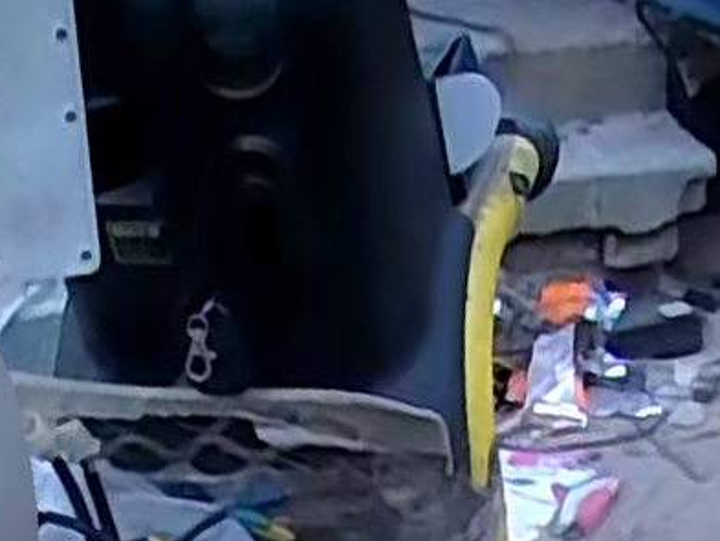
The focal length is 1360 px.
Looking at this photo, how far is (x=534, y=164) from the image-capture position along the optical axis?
873 mm

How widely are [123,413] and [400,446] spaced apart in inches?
5.79

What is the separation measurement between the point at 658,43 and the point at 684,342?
15.32 inches

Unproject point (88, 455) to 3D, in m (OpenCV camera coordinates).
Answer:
(-0.141, 0.097, 0.720)

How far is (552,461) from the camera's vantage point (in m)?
1.541

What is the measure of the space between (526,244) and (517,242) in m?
0.019

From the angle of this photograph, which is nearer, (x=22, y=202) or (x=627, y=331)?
(x=22, y=202)

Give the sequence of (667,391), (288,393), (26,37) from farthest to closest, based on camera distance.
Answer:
(667,391)
(288,393)
(26,37)

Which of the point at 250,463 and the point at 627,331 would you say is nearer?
the point at 250,463

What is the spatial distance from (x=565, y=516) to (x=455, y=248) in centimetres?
76.1

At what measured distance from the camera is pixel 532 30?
1.854 m

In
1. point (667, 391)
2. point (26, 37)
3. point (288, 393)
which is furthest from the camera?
point (667, 391)

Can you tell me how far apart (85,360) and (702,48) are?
3.762 feet

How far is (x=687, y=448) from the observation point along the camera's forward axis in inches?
61.88

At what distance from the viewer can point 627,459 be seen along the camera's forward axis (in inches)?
61.37

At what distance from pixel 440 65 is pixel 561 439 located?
35.51 inches

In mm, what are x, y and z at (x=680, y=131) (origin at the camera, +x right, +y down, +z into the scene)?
(429, -186, 1805)

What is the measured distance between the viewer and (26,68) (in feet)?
2.019

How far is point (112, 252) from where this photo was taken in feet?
2.318

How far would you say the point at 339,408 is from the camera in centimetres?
69.8

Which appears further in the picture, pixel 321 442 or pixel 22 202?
pixel 321 442

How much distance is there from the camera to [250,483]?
0.739 metres

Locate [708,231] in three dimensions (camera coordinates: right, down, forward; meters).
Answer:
(0.519, -0.058, 2.006)
